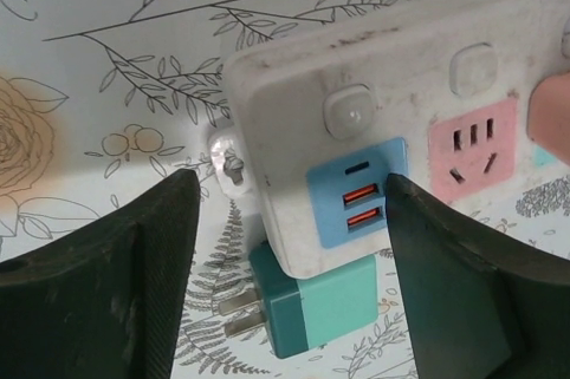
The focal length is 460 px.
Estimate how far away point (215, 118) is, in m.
0.157
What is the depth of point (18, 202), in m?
0.149
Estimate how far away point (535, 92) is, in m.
0.153
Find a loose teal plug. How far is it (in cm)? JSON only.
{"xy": [321, 305], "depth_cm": 17.1}
